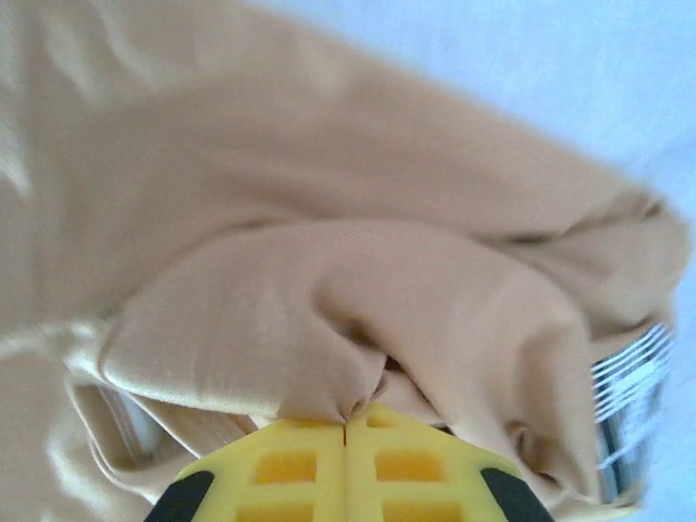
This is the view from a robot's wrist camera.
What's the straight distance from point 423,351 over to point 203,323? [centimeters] around 6.1 cm
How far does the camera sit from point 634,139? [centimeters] around 19.2 cm
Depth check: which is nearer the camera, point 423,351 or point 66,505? point 423,351
